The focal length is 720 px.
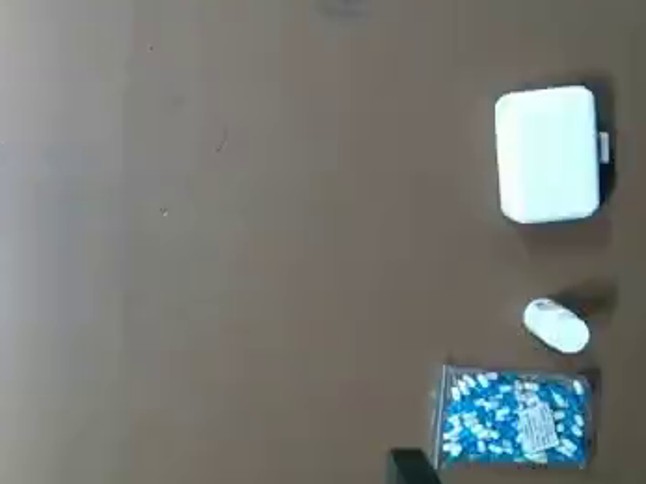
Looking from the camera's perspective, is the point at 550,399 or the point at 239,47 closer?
the point at 239,47

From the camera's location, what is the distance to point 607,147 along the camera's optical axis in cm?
64.8

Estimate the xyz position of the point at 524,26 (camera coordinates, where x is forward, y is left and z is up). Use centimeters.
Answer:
(62.2, -16.6, 18.1)

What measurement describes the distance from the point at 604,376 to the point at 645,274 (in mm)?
98

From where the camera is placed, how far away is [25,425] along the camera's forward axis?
0.630 m

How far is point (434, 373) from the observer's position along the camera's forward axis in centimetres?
66.7

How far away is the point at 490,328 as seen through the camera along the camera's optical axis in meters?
0.666

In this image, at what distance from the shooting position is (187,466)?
0.655 metres

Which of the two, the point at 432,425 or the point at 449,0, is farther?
the point at 432,425

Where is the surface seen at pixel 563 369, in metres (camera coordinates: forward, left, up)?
(0.681, -0.210, -0.112)

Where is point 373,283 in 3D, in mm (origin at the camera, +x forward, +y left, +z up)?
(646, -42, -36)

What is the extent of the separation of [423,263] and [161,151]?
0.811ft

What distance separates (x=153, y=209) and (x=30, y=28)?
0.605 ft

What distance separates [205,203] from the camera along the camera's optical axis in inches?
24.18

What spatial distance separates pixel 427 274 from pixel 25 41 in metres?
0.399

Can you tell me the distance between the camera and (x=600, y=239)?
0.663m

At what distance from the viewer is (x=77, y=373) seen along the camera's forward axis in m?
0.627

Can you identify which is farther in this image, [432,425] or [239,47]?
[432,425]

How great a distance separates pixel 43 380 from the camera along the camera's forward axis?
625 millimetres

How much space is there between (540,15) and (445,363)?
0.310 m

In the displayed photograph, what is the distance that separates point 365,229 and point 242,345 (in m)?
0.148
